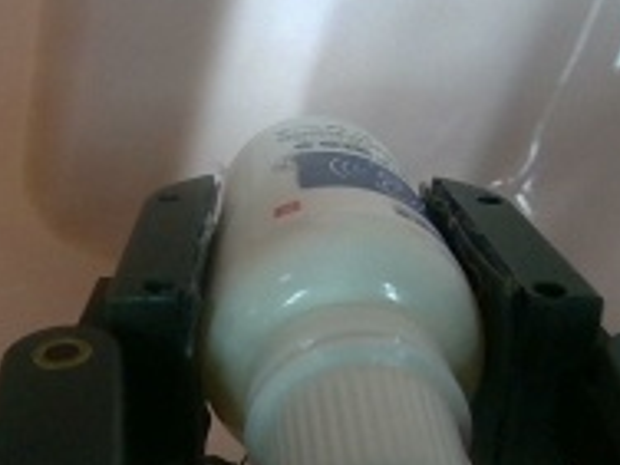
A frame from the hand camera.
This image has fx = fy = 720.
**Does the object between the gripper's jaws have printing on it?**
Yes, there is printing on its surface.

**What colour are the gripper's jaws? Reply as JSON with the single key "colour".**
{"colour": "black"}

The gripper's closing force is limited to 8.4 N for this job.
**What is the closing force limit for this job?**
8.4 N

**The spot at (301,268) or the spot at (110,14), farther from camera?**
spot at (110,14)

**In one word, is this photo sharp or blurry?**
Blurry

